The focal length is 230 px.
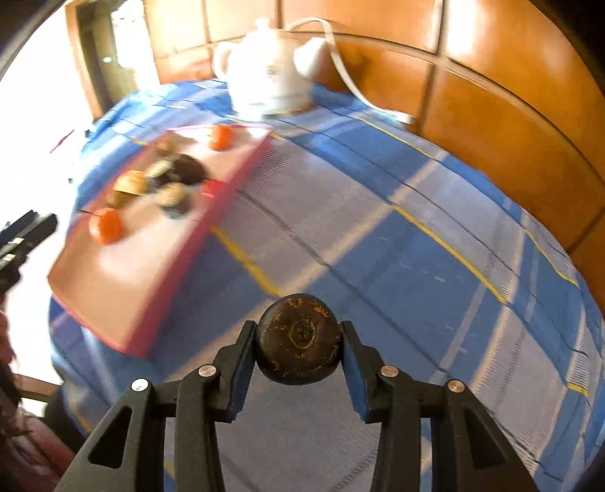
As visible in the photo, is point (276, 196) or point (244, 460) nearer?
point (244, 460)

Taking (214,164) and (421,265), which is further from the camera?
(214,164)

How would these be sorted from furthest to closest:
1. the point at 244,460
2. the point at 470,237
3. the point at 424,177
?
the point at 424,177 > the point at 470,237 > the point at 244,460

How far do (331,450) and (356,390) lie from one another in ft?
0.274

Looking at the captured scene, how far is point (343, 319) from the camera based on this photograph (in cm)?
16.6

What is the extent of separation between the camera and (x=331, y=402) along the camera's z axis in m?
0.134

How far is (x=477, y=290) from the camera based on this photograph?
175 millimetres

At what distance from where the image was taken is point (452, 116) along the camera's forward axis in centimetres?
27.1

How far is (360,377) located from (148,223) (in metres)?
0.247

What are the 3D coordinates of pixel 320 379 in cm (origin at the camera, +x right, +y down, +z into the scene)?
(1.1, 5.3, 9.8)

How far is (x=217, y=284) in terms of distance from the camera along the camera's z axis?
17.7 cm

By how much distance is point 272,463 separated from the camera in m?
0.109

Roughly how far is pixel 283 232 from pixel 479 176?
1.076ft

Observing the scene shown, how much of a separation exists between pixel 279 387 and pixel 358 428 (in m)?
0.061

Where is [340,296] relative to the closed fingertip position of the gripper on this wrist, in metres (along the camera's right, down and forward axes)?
(0.032, -0.012, 0.046)

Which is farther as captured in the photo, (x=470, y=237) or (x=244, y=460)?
(x=470, y=237)

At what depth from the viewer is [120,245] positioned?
0.199 m

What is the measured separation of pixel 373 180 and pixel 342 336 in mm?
204

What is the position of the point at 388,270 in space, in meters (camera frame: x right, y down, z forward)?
(0.078, 0.006, 0.188)

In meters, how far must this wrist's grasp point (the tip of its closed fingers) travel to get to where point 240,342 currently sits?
0.043

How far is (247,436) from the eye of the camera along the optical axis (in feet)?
0.389

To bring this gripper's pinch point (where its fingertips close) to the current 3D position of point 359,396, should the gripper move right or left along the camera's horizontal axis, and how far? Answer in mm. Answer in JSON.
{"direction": "right", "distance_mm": 21}

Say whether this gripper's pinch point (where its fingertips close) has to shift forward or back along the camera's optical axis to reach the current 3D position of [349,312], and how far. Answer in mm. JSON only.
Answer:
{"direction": "forward", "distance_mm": 40}

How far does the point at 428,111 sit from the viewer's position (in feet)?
0.983

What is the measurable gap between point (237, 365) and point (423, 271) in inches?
6.92

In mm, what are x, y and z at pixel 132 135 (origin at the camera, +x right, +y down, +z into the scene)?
(-403, -315, 397)

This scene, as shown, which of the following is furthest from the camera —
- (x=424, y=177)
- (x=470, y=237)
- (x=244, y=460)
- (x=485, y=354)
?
(x=424, y=177)
